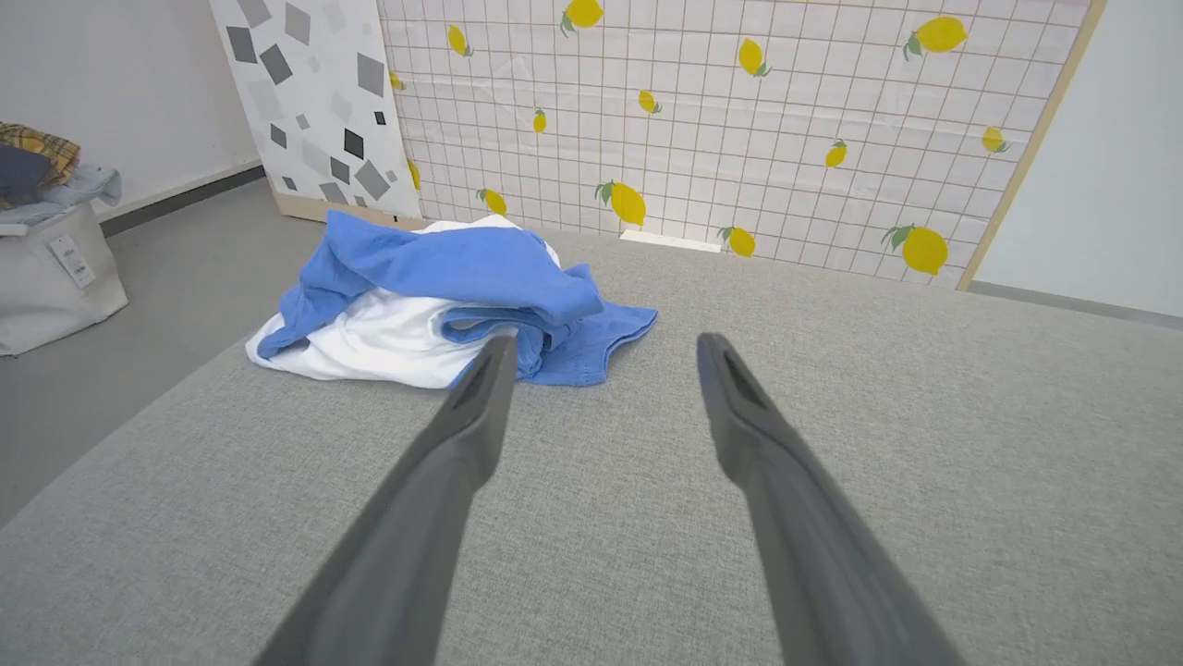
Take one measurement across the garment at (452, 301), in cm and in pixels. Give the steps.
Physical size ≈ 25.3 cm
Endpoints: (284, 296), (620, 306)
Apparent size = √((620 - 284)² + (306 - 296)²) = 336 px
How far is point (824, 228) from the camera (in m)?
0.886
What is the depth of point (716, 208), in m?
0.940
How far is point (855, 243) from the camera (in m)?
0.882
